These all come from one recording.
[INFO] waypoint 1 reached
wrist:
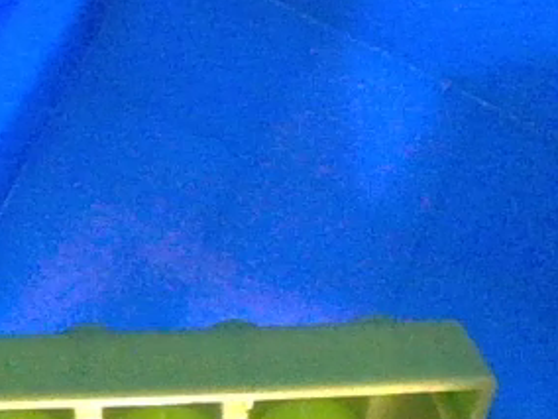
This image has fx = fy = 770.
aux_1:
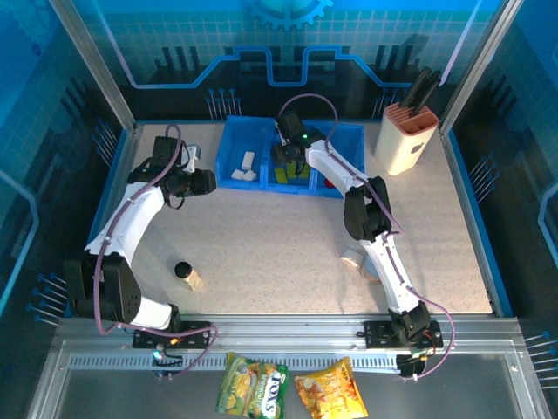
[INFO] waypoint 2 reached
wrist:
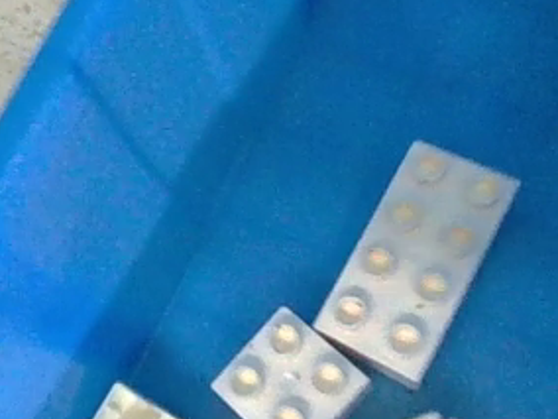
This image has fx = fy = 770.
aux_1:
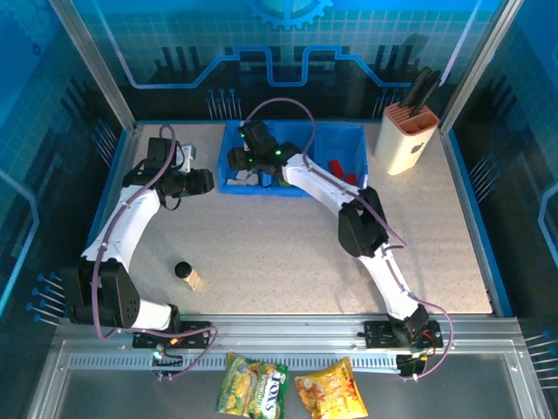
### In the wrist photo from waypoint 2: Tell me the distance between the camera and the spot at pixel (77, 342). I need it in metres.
0.205 m

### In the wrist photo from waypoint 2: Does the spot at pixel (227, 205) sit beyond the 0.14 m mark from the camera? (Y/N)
Y

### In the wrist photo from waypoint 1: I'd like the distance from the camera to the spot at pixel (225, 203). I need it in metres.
0.163 m

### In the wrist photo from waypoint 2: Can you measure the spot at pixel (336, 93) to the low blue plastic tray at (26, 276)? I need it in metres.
0.134 m

